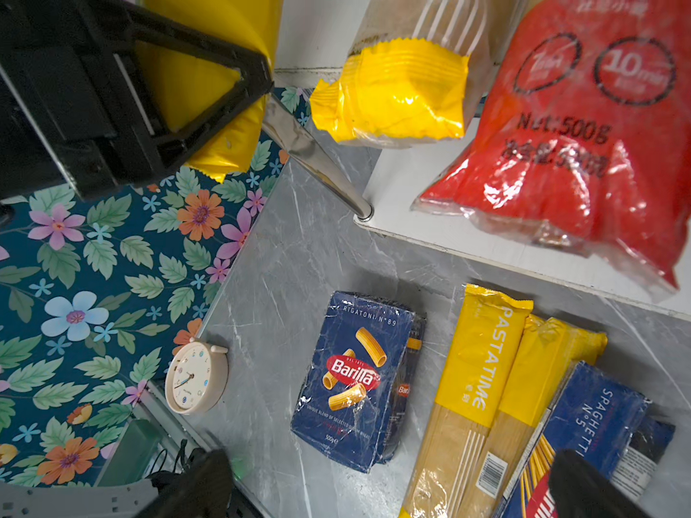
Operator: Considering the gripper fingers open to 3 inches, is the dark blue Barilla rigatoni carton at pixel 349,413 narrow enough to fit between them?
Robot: No
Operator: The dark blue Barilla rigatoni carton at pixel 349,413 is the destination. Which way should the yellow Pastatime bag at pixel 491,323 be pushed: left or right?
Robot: Left
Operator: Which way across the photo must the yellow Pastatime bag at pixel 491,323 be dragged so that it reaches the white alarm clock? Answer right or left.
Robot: Left
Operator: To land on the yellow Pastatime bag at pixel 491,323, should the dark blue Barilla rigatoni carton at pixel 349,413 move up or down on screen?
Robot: Up
